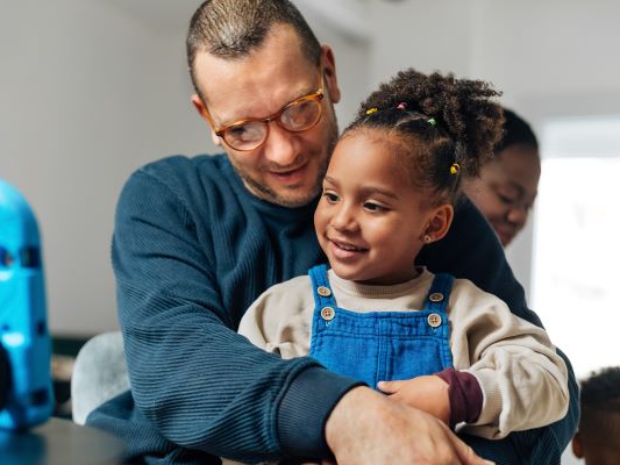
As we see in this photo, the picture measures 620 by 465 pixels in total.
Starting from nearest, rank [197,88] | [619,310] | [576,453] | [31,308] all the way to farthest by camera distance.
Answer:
[31,308] → [197,88] → [576,453] → [619,310]

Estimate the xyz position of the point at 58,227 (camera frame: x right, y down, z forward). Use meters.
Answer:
(-1.26, -0.03, 4.08)

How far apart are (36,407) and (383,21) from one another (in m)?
4.52

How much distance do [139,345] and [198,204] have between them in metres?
0.30

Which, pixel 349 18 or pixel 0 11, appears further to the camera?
pixel 349 18

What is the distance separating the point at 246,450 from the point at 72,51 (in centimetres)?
371

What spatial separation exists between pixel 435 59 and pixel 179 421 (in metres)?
4.16

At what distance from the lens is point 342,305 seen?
110 cm

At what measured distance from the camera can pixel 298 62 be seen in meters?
1.25

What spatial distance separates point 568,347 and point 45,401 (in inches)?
150

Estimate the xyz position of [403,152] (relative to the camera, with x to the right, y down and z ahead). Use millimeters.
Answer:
(124, -106, 1077)

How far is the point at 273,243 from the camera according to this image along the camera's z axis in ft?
4.17

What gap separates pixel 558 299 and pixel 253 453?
3824 millimetres

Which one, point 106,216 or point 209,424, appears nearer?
point 209,424

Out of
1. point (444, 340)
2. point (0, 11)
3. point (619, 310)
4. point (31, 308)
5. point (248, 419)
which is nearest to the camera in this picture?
point (31, 308)

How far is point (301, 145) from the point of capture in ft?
4.08

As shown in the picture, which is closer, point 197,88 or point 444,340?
point 444,340

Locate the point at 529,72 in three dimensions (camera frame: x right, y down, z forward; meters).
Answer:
(1.30, -0.95, 4.78)

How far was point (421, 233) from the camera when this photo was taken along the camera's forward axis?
113 cm

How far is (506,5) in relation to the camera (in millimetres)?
4842

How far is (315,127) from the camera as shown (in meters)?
1.25

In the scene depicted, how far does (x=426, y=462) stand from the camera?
2.64 feet

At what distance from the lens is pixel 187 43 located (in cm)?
135
